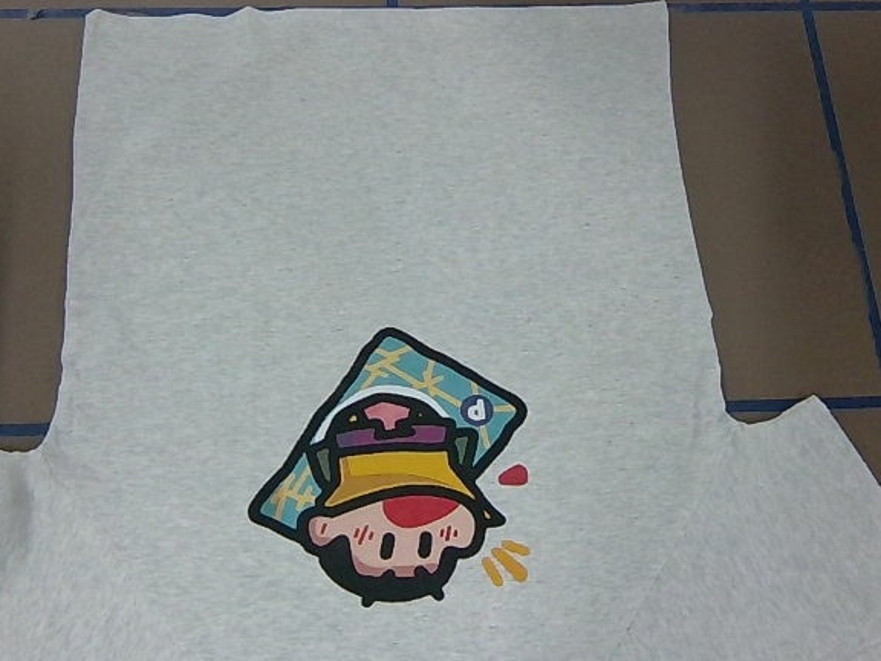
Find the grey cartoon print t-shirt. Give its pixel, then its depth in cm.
(390, 458), 81.4 cm
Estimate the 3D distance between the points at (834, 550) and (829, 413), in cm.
10.6
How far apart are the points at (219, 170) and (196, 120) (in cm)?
5.3
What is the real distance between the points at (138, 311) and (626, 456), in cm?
40.9
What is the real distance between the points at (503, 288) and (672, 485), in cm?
20.9
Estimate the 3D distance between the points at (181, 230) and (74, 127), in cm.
14.5
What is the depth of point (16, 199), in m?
0.896
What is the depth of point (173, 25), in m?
0.972
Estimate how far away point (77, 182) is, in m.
0.906
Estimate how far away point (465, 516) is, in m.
0.802
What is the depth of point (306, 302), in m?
0.871
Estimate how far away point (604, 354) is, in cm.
86.0
